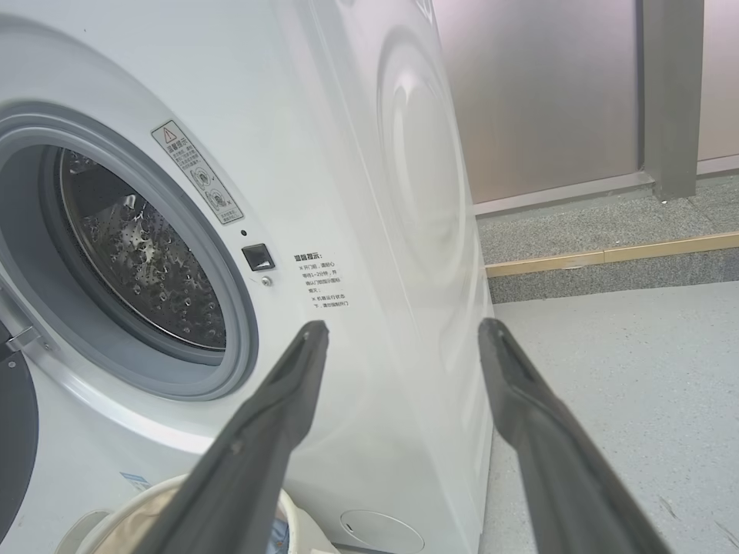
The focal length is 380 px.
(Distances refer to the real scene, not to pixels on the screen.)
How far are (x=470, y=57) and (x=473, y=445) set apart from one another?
93.2cm

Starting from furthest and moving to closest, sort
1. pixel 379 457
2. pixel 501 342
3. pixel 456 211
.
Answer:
1. pixel 456 211
2. pixel 379 457
3. pixel 501 342

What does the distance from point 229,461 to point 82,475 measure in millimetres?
780

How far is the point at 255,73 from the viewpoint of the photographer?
223 millimetres

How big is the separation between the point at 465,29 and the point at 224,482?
1121mm

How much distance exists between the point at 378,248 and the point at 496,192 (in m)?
0.945

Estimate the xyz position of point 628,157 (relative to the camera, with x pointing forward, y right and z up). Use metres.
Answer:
(0.974, 0.709, 0.329)

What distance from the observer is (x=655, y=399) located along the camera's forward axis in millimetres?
592

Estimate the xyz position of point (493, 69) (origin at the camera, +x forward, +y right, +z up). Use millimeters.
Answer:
(958, 320, 543)

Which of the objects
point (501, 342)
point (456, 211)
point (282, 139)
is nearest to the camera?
point (501, 342)

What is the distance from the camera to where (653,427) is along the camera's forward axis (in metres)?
0.552

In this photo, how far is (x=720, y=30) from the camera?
0.768m

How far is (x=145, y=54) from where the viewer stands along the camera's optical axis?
239mm

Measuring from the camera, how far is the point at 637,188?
965 mm

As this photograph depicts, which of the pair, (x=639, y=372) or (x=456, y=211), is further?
(x=639, y=372)

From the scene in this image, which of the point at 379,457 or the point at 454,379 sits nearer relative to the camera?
the point at 379,457

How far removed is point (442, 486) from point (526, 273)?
634 millimetres

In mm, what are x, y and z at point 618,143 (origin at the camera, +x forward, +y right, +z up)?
(964, 673, 363)

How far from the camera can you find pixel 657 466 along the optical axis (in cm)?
50.3

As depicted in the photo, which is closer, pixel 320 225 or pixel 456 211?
pixel 320 225

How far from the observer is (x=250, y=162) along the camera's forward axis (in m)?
0.252

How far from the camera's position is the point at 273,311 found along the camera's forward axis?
34.6 centimetres

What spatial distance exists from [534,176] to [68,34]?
106.9 centimetres
